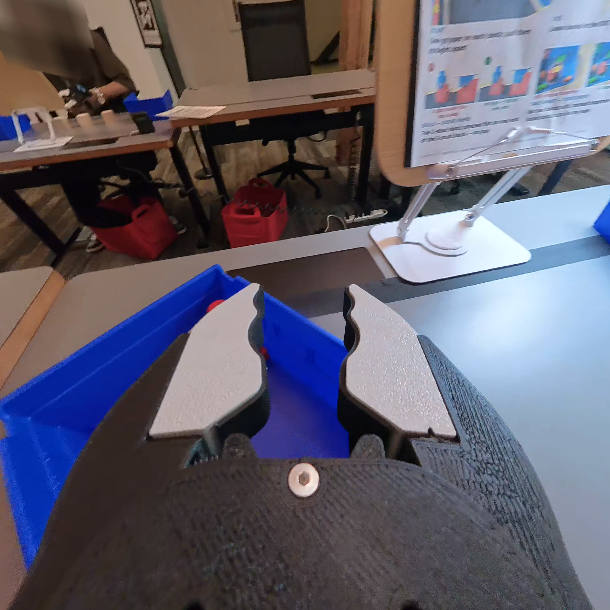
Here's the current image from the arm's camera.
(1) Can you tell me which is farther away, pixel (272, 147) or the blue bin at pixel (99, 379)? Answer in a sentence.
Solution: Pixel (272, 147) sits farther back.
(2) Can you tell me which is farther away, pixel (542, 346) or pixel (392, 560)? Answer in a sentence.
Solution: Pixel (542, 346) sits farther back.
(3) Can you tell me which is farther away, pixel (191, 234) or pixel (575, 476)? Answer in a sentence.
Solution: Pixel (191, 234) sits farther back.
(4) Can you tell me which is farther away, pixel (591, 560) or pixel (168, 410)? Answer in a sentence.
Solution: Pixel (591, 560) sits farther back.
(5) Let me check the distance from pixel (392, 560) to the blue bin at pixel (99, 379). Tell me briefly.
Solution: Around 29.5 centimetres, point to point.
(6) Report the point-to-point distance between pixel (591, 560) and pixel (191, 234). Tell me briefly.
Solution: Around 213.4 centimetres.
